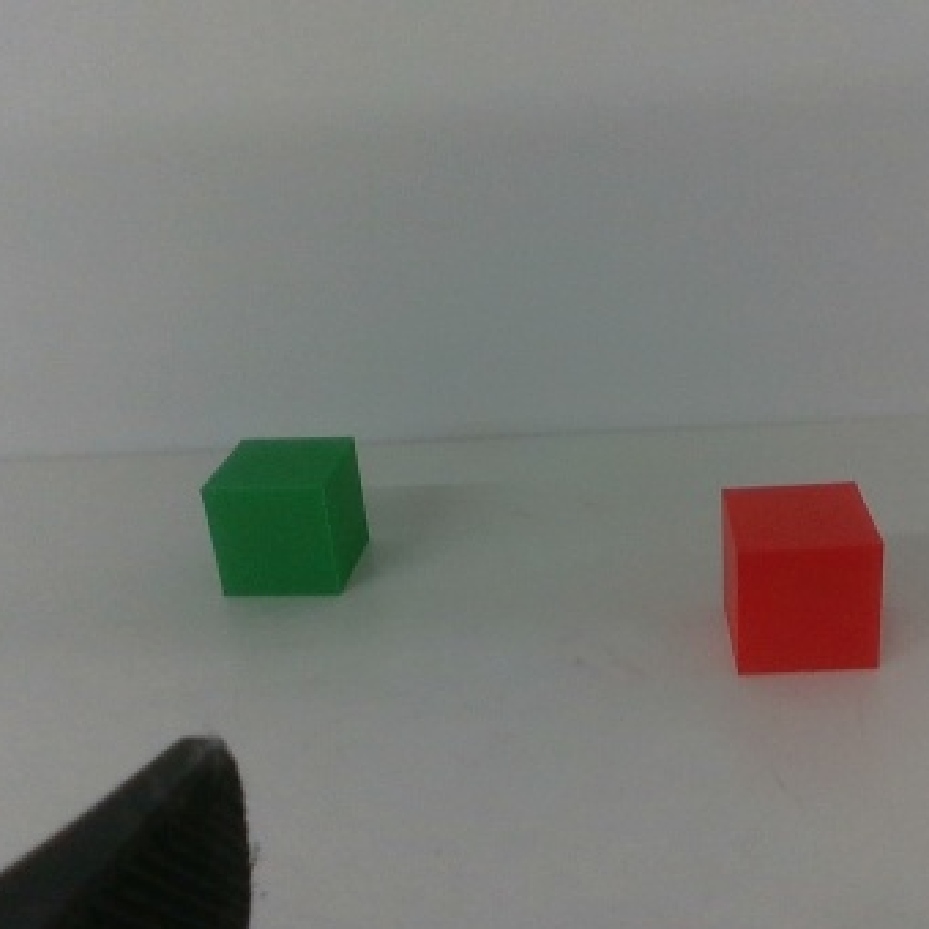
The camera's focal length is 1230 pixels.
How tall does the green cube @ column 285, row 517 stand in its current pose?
about 5.2 cm
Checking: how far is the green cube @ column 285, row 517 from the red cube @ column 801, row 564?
about 21.1 cm
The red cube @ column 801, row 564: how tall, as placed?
about 5.6 cm
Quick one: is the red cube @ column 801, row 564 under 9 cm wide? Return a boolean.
true
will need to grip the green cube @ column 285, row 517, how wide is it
about 6.8 cm
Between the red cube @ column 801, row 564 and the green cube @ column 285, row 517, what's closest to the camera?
the red cube
